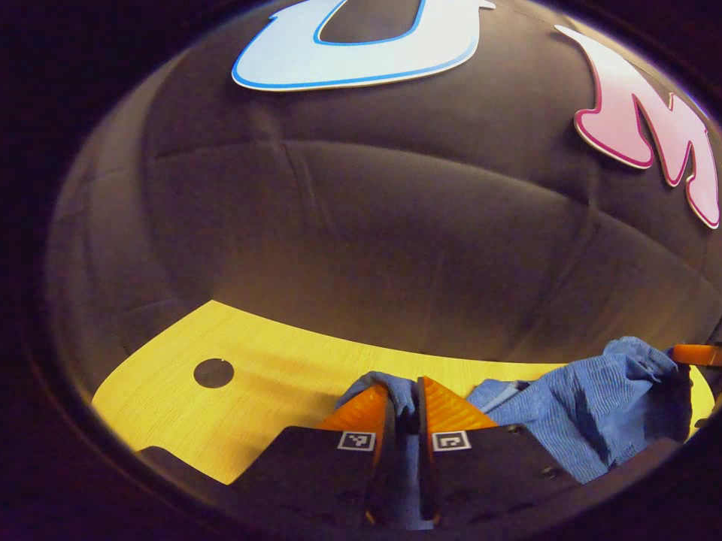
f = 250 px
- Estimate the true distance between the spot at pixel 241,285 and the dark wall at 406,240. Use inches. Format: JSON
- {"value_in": 9.0}
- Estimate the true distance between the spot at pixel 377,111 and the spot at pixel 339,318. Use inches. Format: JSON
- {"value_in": 9.7}
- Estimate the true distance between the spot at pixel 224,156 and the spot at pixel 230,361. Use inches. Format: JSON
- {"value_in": 10.6}
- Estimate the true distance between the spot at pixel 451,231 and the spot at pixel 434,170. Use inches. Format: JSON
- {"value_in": 2.4}
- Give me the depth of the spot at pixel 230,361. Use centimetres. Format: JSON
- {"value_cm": 25.2}
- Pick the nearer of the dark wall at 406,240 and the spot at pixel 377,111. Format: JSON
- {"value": "spot at pixel 377,111"}
